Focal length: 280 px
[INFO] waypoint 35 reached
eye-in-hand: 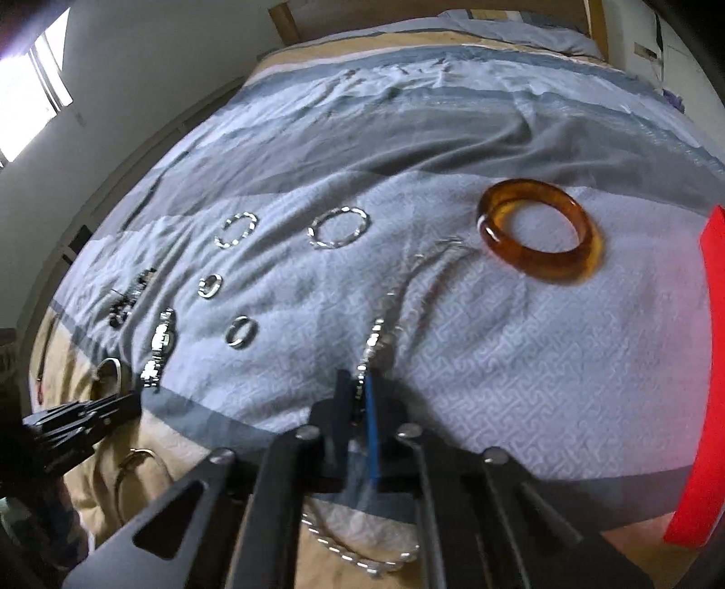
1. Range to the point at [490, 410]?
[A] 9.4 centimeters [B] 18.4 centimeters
A
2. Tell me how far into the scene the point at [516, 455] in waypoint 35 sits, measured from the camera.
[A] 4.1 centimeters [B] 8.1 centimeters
B
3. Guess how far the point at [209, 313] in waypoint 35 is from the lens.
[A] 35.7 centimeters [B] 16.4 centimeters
B
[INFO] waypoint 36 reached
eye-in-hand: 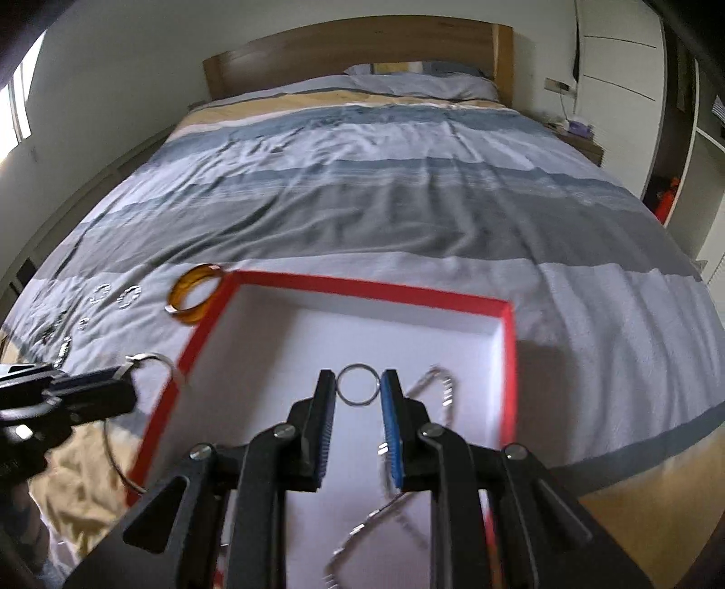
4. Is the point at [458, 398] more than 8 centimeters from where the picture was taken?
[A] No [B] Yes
B
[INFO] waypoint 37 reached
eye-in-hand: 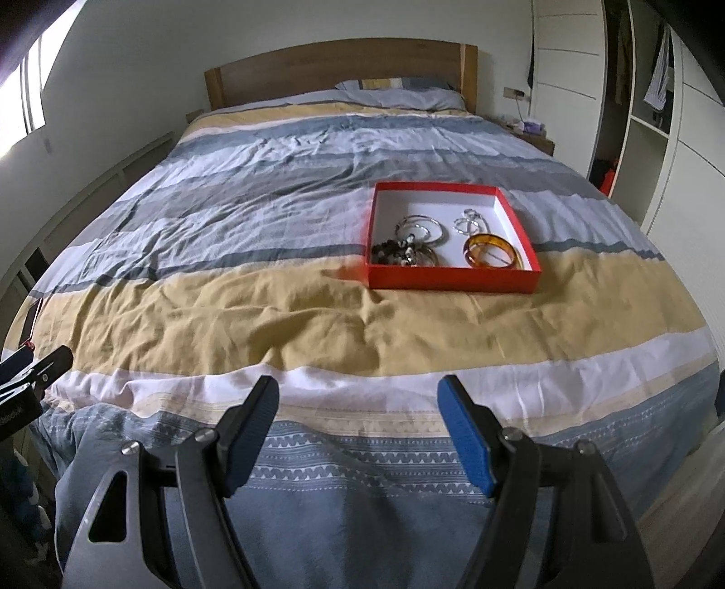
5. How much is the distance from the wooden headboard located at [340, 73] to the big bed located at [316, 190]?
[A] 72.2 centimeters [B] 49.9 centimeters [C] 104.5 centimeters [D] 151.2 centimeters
D
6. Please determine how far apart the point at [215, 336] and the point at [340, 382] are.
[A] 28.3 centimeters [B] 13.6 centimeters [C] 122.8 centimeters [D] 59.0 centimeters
B
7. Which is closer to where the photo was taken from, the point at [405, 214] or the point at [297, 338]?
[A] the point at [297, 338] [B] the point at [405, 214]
A
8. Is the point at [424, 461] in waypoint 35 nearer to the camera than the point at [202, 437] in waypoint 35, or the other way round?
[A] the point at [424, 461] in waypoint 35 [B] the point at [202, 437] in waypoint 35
A
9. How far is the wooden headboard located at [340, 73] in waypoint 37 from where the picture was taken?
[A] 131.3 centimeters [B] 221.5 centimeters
A
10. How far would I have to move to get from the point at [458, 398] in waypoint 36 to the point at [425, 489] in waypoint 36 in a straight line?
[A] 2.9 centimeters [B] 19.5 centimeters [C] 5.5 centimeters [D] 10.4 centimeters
D
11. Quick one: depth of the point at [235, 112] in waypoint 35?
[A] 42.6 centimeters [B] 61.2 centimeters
B
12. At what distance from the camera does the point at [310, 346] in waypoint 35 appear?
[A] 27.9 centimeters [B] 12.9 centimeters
B
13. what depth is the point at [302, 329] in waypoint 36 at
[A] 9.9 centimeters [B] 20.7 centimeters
B
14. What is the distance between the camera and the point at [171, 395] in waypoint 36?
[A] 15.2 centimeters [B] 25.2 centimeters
A
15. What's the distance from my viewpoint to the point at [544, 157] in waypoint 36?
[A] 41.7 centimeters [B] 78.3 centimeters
A
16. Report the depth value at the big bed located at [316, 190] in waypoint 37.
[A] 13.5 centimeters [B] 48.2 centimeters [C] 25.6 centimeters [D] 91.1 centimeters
B
